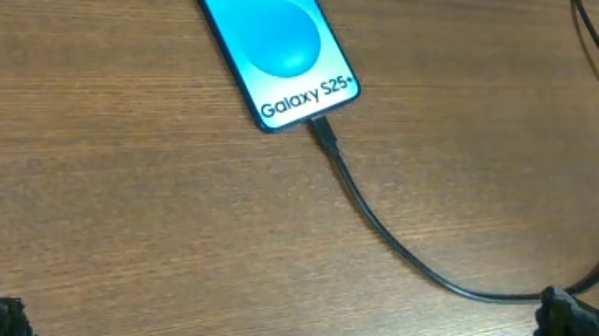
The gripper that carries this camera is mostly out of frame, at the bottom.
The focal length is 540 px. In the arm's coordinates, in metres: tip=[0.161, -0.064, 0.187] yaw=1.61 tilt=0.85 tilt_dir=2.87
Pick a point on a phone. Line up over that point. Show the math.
Phone: pixel (297, 80)
Spot straight below the gripper: (154, 327)
Offset right in the picture ≈ 0.072 m
Offset up in the picture ≈ 0.145 m
Picture right, in the arm's axes = (cos(yaw), sin(yaw)) = (cos(1.61), sin(1.61)) = (-0.039, 0.999)
Picture up, in the arm's axes = (-sin(yaw), cos(yaw)) = (-0.999, -0.039)
Move = offset right × picture right + offset up × picture up = 0.072 × (-0.039, 0.999) + 0.145 × (-0.999, -0.039) = (-0.148, 0.066) m
New position = tip + move = (0.161, -0.064) + (-0.148, 0.066) = (0.013, 0.002) m
Distance to move = √((-0.148)² + 0.066²) = 0.162 m
Lined up before moving (within 0.02 m)? 0.162 ≥ 0.02, so no
